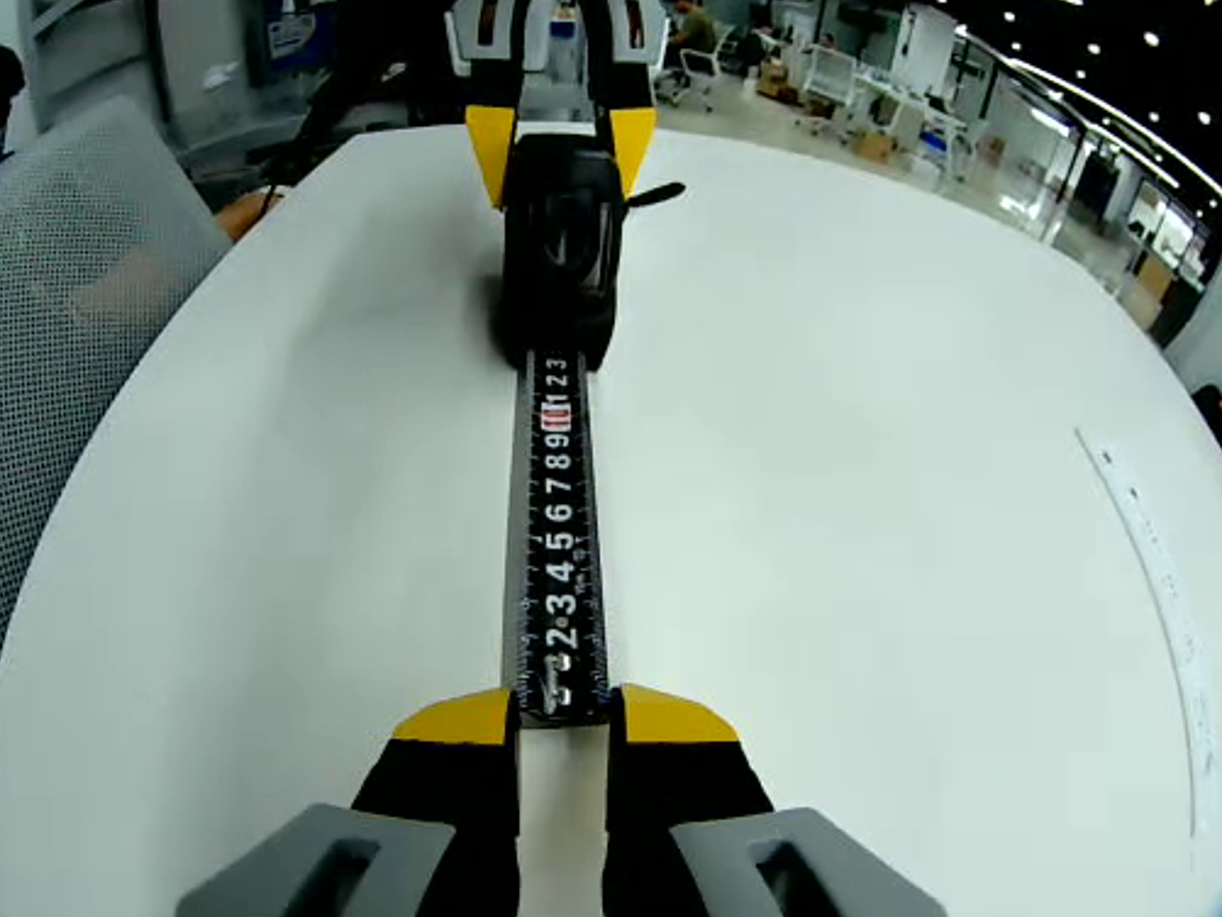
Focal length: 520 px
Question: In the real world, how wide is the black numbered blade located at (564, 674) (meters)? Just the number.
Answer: 0.02

